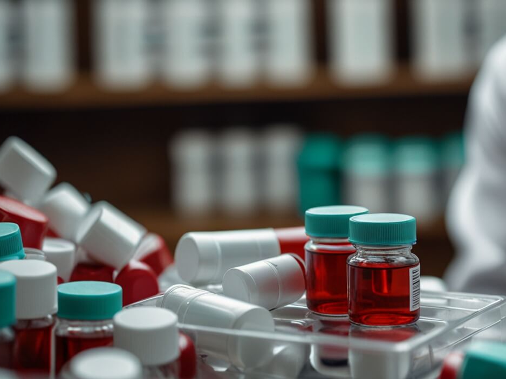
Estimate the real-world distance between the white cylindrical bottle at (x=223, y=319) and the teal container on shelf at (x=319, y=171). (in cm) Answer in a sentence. As the crow flies, the white cylindrical bottle at (x=223, y=319) to the teal container on shelf at (x=319, y=171) is 94.7 centimetres.
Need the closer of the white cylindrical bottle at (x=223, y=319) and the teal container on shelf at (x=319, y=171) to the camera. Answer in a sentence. When the white cylindrical bottle at (x=223, y=319) and the teal container on shelf at (x=319, y=171) are compared by distance to the camera, the closer is the white cylindrical bottle.
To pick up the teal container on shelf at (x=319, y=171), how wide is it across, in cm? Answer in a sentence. In reality, the teal container on shelf at (x=319, y=171) is 5.4 centimetres wide.
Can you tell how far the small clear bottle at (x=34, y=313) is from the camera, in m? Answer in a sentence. The camera sees the small clear bottle at (x=34, y=313) at a depth of 0.426 metres.
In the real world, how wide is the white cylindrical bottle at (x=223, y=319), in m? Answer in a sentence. The physical width of the white cylindrical bottle at (x=223, y=319) comes out to 0.025 metres.
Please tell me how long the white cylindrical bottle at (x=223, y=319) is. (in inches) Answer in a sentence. The physical length of the white cylindrical bottle at (x=223, y=319) comes to roughly 1.9 inches.
